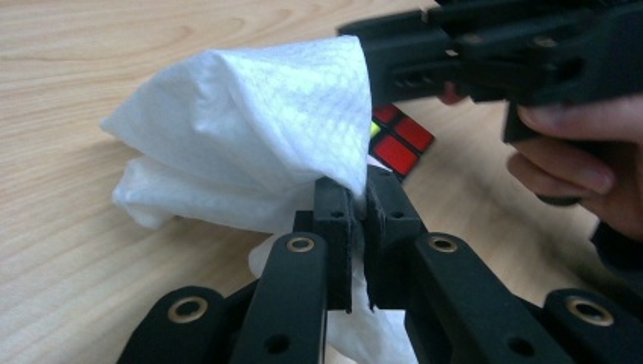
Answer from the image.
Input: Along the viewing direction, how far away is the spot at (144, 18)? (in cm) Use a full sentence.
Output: The z-distance from the camera to the spot at (144, 18) is 20.8cm.
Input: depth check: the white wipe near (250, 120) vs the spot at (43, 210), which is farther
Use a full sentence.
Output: Between the white wipe near (250, 120) and the spot at (43, 210), the one lying at greater depth is the spot at (43, 210).
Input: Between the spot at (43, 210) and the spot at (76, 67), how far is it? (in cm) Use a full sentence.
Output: Between the spot at (76, 67) and the spot at (43, 210), the distance is 8.4cm.
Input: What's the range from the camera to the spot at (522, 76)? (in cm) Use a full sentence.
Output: Seen from the camera, the spot at (522, 76) lies at a depth of 10.6cm.
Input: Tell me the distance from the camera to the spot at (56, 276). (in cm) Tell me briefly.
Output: Measured from the camera, the spot at (56, 276) is 11.7cm away.
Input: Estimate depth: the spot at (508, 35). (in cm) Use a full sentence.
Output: The estimated depth of the spot at (508, 35) from the camera is 10.8cm.
